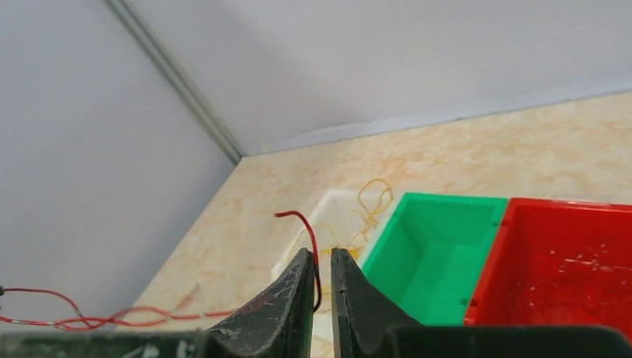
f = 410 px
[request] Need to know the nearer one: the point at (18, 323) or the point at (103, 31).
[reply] The point at (18, 323).
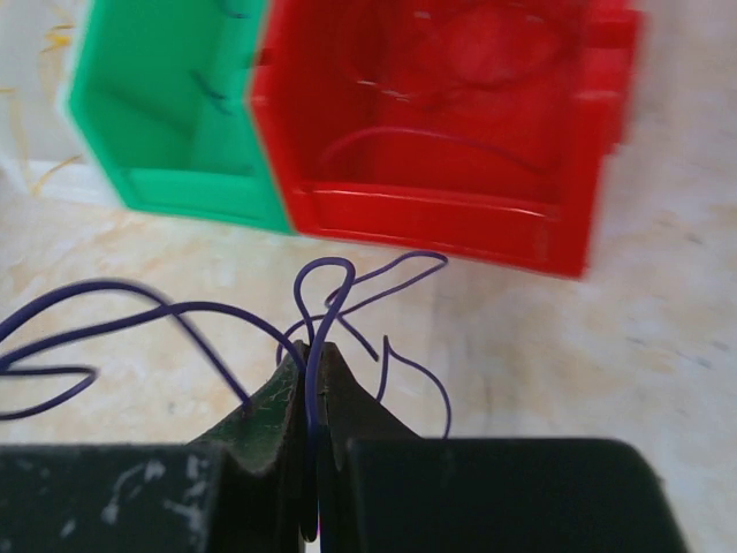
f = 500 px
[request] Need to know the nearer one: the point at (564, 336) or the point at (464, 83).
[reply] The point at (564, 336).
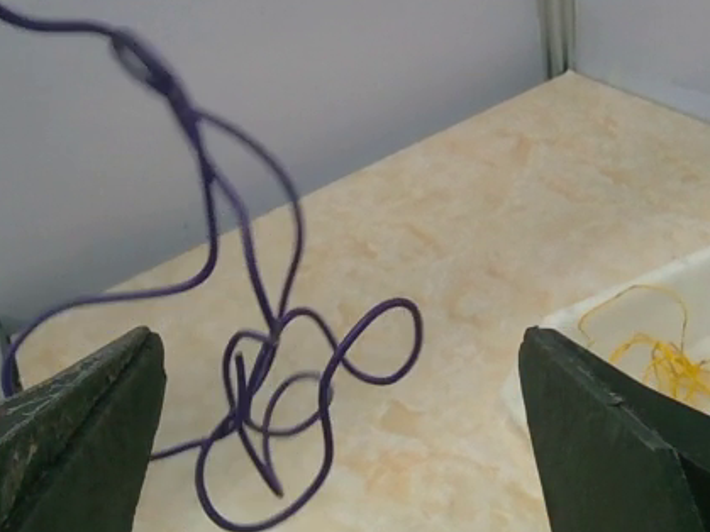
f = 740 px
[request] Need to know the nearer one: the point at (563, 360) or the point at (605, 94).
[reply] The point at (563, 360).
